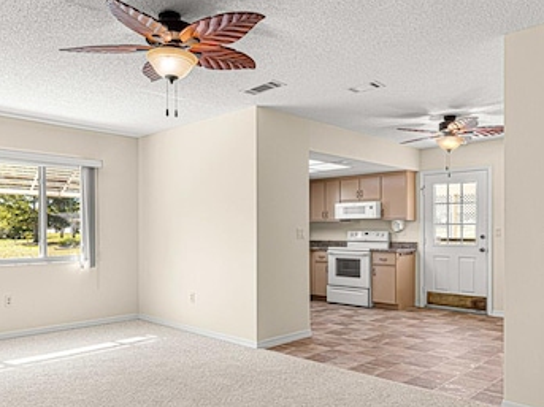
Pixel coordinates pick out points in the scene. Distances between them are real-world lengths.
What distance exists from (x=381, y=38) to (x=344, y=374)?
8.69ft

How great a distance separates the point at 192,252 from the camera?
5.86 meters

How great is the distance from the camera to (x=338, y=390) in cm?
376

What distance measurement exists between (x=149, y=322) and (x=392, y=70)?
4311mm

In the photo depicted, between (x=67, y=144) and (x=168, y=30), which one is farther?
(x=67, y=144)

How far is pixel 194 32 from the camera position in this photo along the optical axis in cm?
266

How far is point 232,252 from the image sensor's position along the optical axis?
5.36m

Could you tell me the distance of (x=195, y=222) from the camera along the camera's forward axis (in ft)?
19.2

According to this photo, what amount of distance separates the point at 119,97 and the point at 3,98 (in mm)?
1147

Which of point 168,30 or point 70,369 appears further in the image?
point 70,369

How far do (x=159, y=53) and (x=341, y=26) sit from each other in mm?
1156

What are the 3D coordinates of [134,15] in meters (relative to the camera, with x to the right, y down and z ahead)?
(-0.67, -0.91, 2.45)

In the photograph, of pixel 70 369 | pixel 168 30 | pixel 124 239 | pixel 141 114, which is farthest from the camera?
pixel 124 239

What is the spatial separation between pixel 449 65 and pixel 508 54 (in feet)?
1.94

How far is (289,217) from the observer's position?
5.51 m

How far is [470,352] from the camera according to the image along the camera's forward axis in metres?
5.03

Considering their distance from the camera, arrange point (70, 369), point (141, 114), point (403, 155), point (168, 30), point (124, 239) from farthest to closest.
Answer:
point (403, 155), point (124, 239), point (141, 114), point (70, 369), point (168, 30)

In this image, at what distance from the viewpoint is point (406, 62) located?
12.8ft

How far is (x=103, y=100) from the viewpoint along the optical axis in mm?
4821

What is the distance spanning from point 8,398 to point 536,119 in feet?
13.4

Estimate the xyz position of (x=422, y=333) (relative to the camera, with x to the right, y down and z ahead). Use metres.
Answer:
(1.78, 1.55, 5.94)

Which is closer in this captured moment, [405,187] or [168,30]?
[168,30]

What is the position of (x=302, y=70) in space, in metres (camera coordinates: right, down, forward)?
(0.23, -1.04, 4.04)
